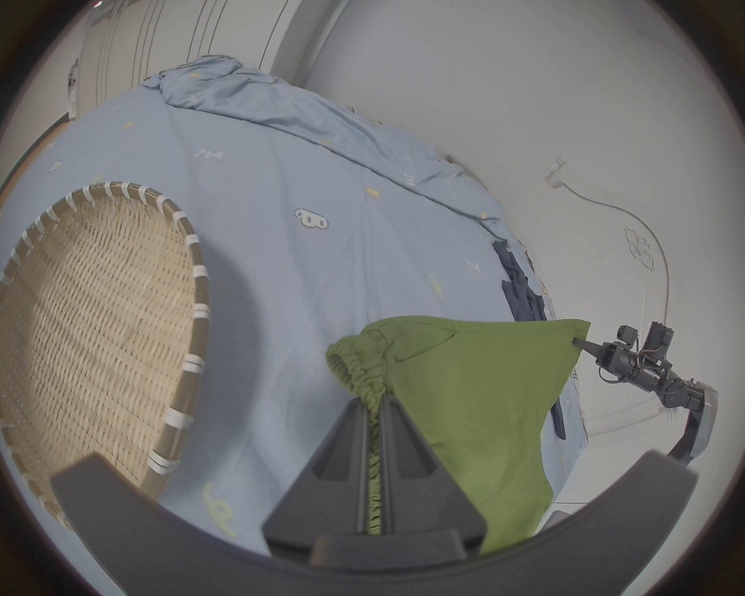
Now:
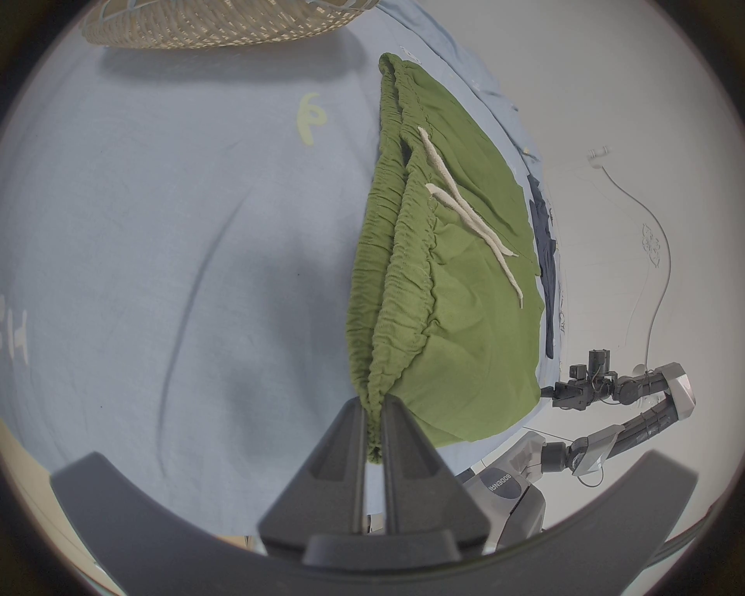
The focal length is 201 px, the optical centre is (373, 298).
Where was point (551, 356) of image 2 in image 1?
[563, 437]
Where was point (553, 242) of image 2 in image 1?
[539, 298]
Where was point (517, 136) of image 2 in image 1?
[470, 208]
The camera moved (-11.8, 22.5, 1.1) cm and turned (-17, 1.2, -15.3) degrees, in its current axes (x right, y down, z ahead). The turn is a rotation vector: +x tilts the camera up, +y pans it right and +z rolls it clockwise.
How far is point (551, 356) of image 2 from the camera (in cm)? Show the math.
In image 1: (563, 437)
Lens distortion: too large to triangulate
Estimated depth ≈ 47.9 cm
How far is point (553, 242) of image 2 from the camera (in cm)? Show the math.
In image 1: (539, 298)
Lens distortion: too large to triangulate
Estimated depth ≈ 67.0 cm
